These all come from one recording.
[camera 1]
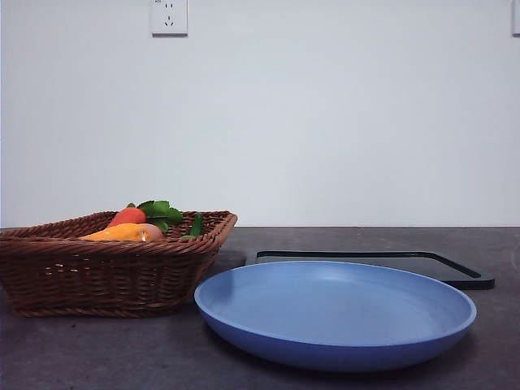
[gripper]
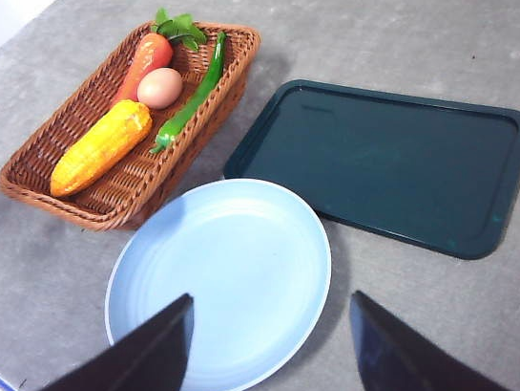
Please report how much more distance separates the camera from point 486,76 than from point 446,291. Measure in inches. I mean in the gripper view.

around 4.5 inches

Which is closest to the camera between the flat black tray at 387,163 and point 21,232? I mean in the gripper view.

the flat black tray at 387,163

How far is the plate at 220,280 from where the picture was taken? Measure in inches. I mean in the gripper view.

around 15.2 inches

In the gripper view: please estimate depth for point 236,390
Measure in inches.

around 11.8 inches

